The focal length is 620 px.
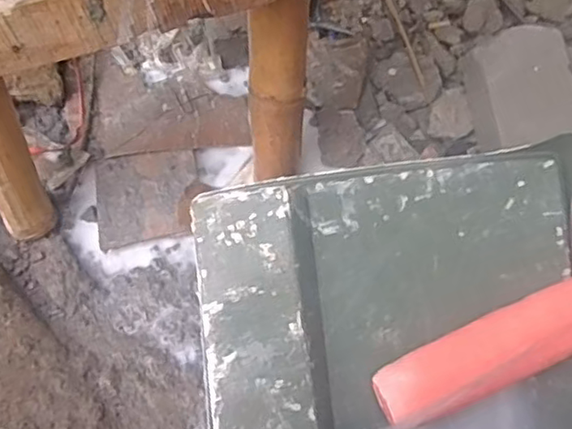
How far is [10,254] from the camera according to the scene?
68.5 centimetres

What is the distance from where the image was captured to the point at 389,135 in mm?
749

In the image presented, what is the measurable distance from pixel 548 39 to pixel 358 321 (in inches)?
15.21

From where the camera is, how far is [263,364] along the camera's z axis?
0.542m

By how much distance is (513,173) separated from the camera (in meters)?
0.589

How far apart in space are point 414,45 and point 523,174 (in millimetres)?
295

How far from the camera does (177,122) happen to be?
762 millimetres

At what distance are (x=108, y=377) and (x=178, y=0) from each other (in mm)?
385

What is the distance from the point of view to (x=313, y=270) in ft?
1.874

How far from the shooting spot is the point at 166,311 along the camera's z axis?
2.222ft

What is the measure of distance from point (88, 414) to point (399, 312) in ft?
1.042

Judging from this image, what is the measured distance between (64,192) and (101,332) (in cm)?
18.3

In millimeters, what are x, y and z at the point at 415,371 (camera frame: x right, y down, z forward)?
(109, 133, 532)

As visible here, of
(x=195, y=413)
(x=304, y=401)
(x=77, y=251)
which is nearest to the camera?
(x=304, y=401)

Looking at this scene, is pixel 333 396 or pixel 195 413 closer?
pixel 333 396

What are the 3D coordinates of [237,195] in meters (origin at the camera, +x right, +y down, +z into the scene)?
(-0.045, -0.017, 0.557)

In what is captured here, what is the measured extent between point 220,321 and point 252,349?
0.037 m

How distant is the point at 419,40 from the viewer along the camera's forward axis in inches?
31.88

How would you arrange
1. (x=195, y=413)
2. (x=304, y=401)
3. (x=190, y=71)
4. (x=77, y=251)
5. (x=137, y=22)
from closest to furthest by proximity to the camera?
(x=137, y=22) → (x=304, y=401) → (x=195, y=413) → (x=77, y=251) → (x=190, y=71)

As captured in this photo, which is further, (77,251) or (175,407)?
(77,251)

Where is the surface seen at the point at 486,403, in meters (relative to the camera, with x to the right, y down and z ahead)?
(0.185, 0.175, 0.585)

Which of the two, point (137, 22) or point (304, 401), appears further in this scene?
point (304, 401)

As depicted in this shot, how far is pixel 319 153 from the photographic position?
76.6 centimetres
